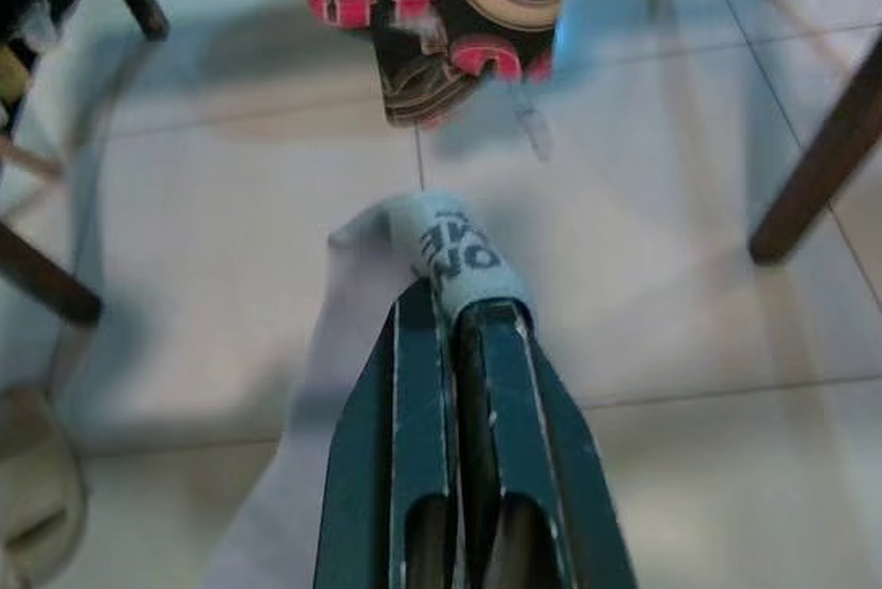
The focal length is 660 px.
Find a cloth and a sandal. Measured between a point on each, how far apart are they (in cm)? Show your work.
Cloth: pixel (446, 253), depth ≈ 9.6 cm
Sandal: pixel (29, 482), depth ≈ 81.1 cm
Offset across the image ≈ 57.9 cm
Depth offset = 81.1 - 9.6 = 71.5 cm
Distance = sqrt(offset across the image^2 + depth offset^2) = sqrt(57.9^2 + 71.5^2) = 92.0 cm
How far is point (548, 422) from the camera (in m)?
0.07
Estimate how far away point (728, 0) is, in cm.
113.2
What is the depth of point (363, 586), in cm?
6.1
